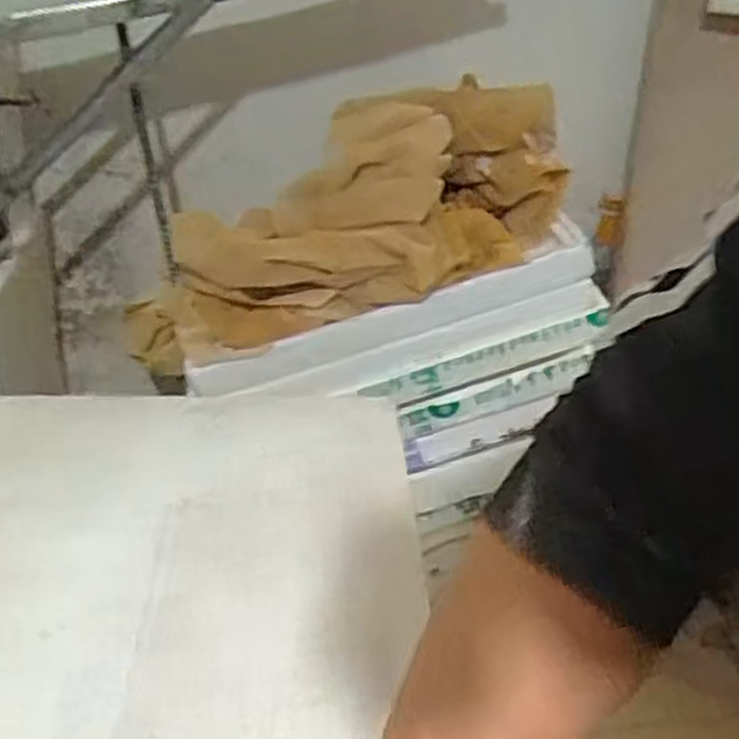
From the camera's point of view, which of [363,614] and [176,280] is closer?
[363,614]

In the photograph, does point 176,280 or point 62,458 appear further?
point 176,280

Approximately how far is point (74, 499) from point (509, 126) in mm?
878

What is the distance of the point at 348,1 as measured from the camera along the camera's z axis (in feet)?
3.887

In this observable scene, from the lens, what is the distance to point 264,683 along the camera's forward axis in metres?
0.551

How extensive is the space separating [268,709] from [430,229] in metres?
0.839

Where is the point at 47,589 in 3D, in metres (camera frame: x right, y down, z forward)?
(-0.213, 0.146, 0.617)

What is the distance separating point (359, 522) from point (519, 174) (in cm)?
79.6

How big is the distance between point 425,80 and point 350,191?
1.006 feet

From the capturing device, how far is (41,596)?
0.611 metres

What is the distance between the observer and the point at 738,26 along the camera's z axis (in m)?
1.380

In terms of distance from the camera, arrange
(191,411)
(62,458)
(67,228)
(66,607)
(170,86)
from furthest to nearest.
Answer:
(67,228)
(170,86)
(191,411)
(62,458)
(66,607)

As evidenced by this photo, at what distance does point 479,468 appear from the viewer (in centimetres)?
138.3

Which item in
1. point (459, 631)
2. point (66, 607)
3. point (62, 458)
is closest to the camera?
point (459, 631)

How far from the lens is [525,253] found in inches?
51.11

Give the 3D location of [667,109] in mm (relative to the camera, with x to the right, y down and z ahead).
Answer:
(469, -409, 1424)

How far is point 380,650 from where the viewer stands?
0.579m

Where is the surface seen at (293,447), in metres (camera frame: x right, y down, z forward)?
(-0.065, 0.067, 0.791)

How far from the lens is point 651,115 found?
142.4 cm

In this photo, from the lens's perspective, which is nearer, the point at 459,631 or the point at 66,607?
the point at 459,631

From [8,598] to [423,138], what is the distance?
875 millimetres

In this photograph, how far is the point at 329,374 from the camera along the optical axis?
1.297 meters

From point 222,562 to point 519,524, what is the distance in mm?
365
